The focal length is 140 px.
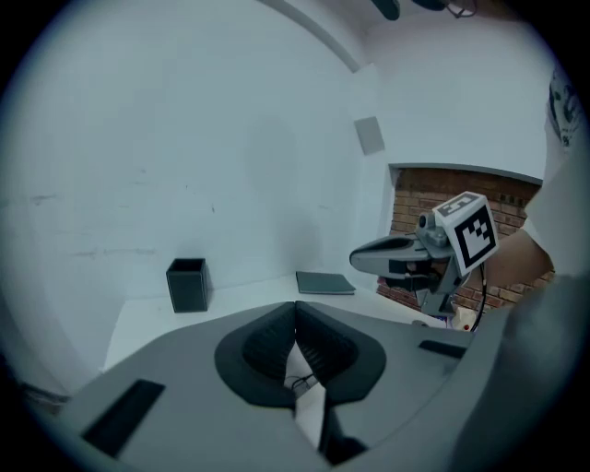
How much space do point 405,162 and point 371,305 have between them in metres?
0.844

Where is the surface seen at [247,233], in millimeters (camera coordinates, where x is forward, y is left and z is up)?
(465, 163, 4)

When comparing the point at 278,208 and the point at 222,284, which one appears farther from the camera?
the point at 278,208

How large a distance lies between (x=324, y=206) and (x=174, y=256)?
0.641 m

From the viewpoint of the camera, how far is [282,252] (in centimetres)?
57.1

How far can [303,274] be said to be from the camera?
607mm

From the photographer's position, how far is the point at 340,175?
2.320 ft

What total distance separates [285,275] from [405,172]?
3.441ft

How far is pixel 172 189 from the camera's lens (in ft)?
0.982

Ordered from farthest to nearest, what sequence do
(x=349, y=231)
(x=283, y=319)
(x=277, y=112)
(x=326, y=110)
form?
(x=349, y=231), (x=326, y=110), (x=277, y=112), (x=283, y=319)

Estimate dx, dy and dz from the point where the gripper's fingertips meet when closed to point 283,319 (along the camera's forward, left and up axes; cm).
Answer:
(-2.3, 1.6, -0.5)

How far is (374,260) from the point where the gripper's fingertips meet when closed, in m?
0.107

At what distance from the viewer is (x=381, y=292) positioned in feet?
3.177

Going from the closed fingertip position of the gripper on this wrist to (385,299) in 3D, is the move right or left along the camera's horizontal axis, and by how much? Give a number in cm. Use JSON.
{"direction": "right", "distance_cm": 35.9}

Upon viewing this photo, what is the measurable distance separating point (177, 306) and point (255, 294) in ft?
0.790

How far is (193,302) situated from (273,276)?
12.61 inches

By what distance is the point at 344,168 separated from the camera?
0.715m

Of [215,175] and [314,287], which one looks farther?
[314,287]

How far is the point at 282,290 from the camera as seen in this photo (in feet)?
1.602

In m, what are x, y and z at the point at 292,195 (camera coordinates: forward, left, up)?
(0.548, 0.009, 0.158)

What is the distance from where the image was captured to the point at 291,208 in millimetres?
557

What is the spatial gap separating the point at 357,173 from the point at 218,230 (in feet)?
2.760

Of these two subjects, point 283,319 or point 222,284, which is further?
point 222,284

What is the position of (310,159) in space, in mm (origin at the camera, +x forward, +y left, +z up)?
(563, -66, 328)

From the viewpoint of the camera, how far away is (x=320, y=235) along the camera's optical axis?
2.281 ft

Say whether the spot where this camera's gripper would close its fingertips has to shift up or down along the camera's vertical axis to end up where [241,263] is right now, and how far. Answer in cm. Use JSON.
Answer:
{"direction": "down", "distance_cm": 4.7}

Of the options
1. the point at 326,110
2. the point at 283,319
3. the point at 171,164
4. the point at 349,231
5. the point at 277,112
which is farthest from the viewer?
the point at 349,231
